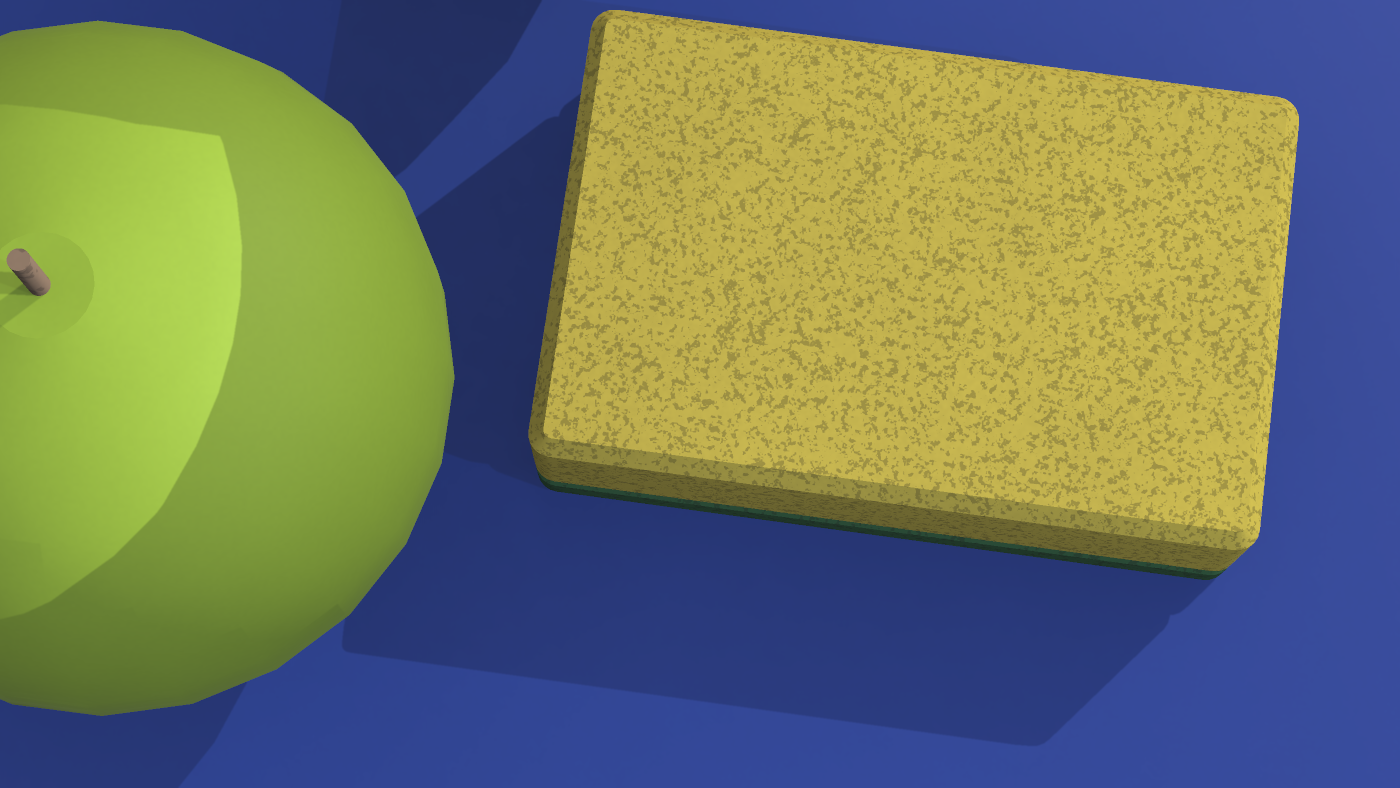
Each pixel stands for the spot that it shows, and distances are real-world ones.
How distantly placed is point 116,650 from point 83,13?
0.115 meters

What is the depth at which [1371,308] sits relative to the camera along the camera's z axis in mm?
398

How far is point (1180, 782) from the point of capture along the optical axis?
15.09 inches

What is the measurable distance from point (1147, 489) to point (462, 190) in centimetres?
10.4

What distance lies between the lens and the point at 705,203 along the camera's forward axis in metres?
0.374

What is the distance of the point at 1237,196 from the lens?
1.230 ft

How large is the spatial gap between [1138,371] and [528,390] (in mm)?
83

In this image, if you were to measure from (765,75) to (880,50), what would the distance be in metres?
0.016

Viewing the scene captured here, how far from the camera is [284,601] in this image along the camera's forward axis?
0.336 meters

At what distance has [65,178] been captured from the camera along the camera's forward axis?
0.322 m

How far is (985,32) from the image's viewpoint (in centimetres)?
40.7

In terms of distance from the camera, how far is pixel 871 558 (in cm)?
39.0

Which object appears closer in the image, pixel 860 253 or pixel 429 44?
pixel 860 253

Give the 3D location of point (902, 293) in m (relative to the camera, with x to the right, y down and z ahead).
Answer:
(0.026, -0.013, 0.372)

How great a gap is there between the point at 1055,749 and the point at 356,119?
12.9 centimetres

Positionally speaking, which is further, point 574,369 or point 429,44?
point 429,44

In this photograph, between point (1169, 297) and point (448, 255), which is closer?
point (1169, 297)

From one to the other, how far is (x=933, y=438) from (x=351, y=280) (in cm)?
8.0

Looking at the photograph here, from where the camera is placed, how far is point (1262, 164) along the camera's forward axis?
1.233 feet

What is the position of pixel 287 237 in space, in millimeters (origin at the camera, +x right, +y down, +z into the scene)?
(-46, -18, 327)

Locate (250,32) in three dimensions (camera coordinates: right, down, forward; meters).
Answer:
(-0.063, -0.051, 0.407)
